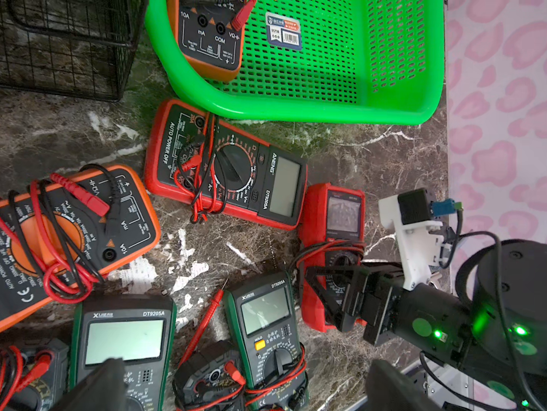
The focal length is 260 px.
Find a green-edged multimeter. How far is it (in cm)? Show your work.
Position in the image: (260, 304)
Opposite edges: (253, 278), (284, 410)
Size in the image = sqrt((284 - 253)**2 + (410 - 278)**2) = 136 px
True size ~ 15.8 cm
Depth = focal length * true size / size in the image = 260 * 15.8 / 136 = 30.2 cm
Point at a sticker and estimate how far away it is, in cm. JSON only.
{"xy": [283, 27], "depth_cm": 32.3}
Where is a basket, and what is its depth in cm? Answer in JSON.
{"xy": [364, 73], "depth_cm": 39.2}
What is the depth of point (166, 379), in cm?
25.3
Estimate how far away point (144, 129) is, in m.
0.258
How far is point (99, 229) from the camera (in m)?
0.205
